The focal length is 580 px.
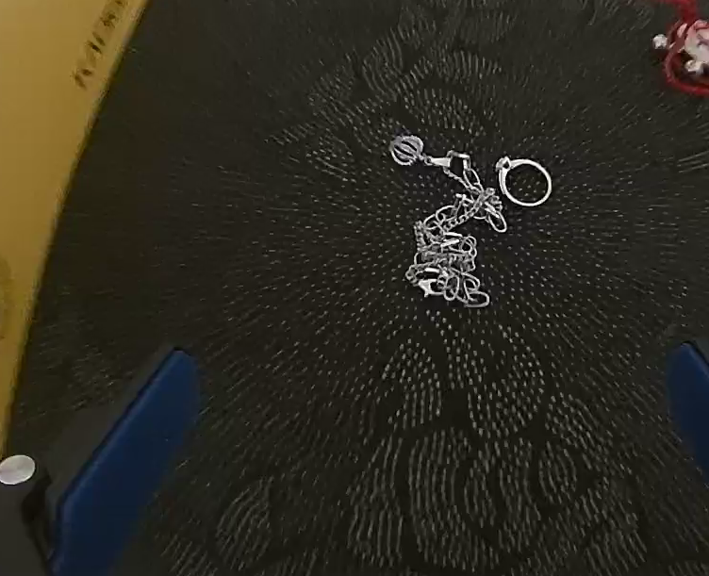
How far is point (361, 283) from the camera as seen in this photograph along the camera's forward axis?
19.8 centimetres

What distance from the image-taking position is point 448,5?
0.782ft

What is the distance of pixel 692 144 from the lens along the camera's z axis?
0.665ft

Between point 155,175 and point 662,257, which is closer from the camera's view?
point 662,257

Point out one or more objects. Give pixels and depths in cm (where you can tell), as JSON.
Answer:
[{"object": "red cord pendant", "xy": [702, 51]}, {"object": "silver chain", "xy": [452, 235]}, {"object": "dark patterned cloth", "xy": [424, 513], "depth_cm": 17.0}]

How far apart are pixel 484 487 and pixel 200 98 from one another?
18.7 cm

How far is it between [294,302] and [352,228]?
3.4 cm

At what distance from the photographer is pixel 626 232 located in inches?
7.62

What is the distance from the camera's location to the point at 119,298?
0.203 metres

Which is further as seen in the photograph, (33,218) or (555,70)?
(555,70)

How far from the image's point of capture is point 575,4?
0.764 feet

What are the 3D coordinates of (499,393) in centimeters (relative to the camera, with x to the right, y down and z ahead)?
(4.5, 3.5, 18.0)

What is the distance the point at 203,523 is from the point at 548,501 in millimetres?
109

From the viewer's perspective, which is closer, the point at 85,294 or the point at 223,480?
the point at 223,480

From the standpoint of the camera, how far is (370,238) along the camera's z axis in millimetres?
203

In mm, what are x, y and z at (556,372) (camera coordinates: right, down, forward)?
(65, 29, 180)

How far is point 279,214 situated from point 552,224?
0.099 metres

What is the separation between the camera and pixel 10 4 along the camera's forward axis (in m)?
0.157
